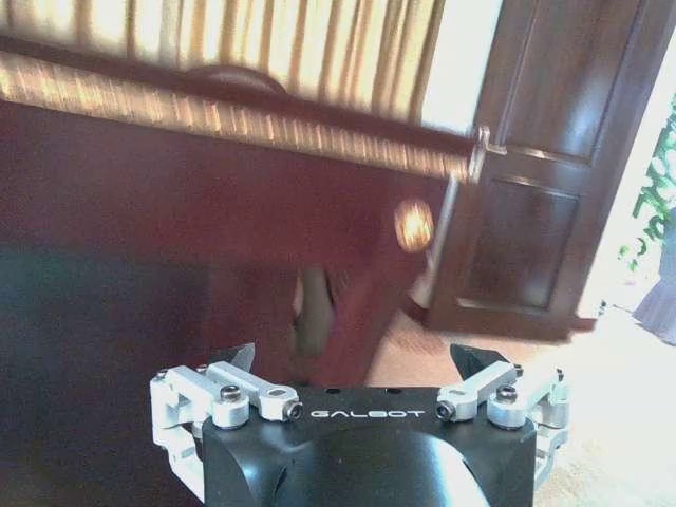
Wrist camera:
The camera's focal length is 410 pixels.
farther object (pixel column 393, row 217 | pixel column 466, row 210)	Pixel column 466, row 210
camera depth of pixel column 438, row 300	6.3 ft
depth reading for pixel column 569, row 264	6.6 ft
